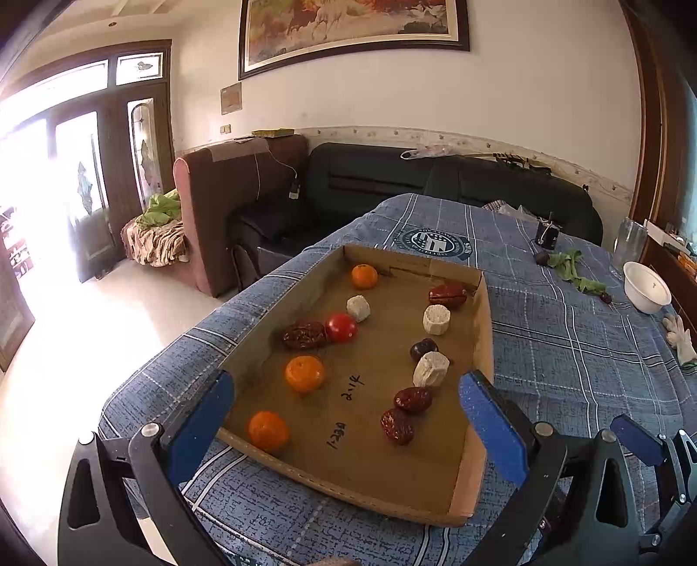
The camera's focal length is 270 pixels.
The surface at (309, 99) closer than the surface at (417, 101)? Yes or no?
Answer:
no
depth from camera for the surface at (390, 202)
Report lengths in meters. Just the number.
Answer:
0.67
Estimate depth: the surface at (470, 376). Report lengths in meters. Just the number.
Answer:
0.10
